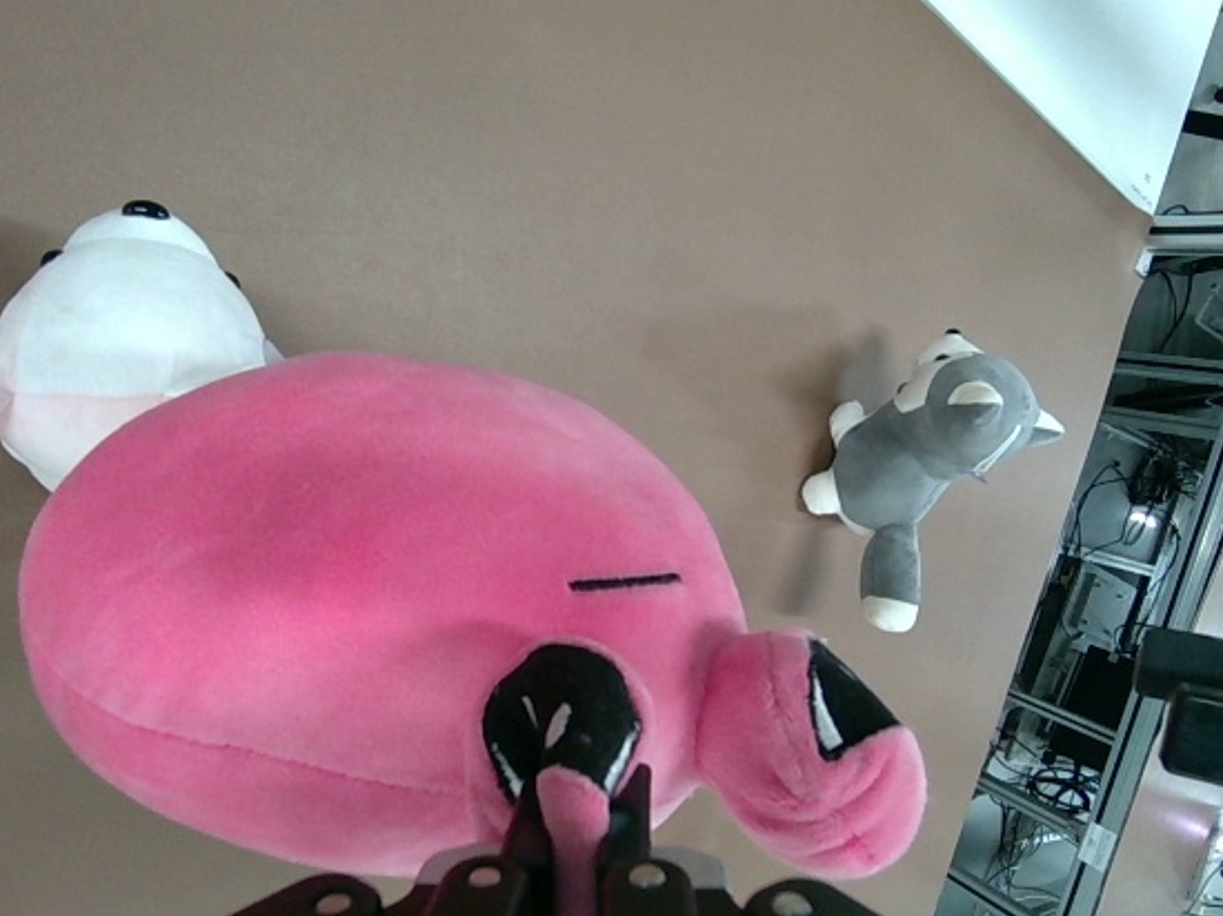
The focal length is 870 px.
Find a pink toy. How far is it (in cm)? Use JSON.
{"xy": [365, 579], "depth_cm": 17.1}
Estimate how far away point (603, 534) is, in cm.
18.3
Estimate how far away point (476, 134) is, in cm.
53.3
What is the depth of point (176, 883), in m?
0.532
